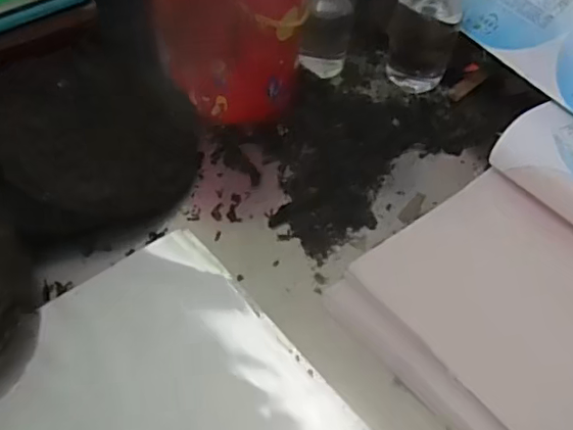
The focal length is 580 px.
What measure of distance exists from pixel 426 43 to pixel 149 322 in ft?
1.693

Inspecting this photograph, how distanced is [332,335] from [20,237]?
281mm

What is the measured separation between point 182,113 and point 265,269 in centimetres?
20.6

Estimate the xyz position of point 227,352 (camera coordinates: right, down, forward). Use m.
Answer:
(-0.049, 0.115, 0.484)

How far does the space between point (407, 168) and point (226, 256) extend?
22.8cm

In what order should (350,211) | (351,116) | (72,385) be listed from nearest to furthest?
(72,385)
(350,211)
(351,116)

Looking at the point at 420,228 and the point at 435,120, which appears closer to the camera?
the point at 420,228

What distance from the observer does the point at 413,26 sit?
2.495 feet

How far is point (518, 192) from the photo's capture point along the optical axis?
58.7 cm

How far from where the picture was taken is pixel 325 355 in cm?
49.0

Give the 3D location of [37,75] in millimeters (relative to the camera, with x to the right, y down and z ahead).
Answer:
(-257, -144, 599)

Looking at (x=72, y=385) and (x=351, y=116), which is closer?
(x=72, y=385)

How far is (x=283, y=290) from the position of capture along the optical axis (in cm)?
53.1

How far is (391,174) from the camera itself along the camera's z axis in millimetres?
630

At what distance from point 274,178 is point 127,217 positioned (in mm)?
157

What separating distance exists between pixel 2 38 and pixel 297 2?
32.6cm

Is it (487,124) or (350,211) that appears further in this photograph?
(487,124)

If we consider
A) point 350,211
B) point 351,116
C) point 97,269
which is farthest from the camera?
point 351,116

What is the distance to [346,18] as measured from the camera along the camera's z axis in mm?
695

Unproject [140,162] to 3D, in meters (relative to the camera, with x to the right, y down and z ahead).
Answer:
(-0.144, -0.052, 0.575)

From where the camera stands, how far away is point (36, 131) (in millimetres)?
558

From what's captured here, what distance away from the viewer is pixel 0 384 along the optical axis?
17.71 inches

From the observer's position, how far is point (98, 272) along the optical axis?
52.5 cm
